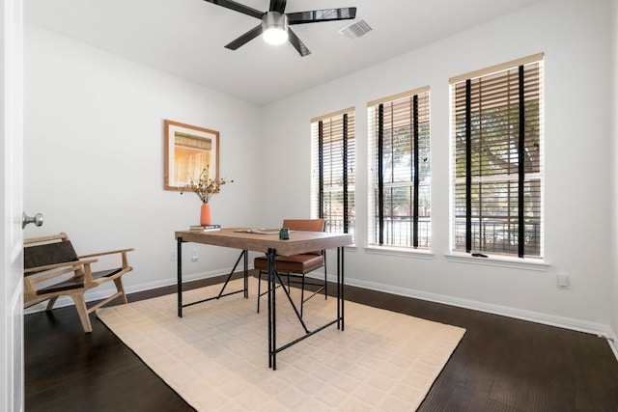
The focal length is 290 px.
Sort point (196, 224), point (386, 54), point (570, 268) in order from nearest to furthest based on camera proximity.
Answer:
point (570, 268) < point (386, 54) < point (196, 224)

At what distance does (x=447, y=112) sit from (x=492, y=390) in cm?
256

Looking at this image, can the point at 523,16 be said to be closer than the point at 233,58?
Yes

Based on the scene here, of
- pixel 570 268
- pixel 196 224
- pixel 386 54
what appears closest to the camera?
pixel 570 268

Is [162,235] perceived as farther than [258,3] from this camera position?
Yes

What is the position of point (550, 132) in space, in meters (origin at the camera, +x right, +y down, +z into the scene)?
(2.12, -0.64, 2.54)

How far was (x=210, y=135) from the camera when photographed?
438 centimetres

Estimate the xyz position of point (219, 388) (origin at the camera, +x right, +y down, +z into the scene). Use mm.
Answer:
(-505, 1032, 1635)

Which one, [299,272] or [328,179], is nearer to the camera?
[299,272]

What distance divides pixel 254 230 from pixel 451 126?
92.1 inches

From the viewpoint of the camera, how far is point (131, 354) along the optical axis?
201cm

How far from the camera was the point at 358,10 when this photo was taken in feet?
8.77

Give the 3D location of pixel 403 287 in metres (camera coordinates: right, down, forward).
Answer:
(1.10, 0.95, 3.39)

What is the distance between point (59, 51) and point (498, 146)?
15.2 feet

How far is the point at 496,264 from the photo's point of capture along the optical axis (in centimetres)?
279

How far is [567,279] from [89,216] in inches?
186

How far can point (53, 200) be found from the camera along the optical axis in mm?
2990

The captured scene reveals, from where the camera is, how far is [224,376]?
175 centimetres

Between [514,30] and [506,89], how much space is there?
52 centimetres

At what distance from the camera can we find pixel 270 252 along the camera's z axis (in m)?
1.83

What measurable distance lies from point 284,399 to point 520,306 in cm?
237

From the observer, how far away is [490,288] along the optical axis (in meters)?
2.82

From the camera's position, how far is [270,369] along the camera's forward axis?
182 centimetres
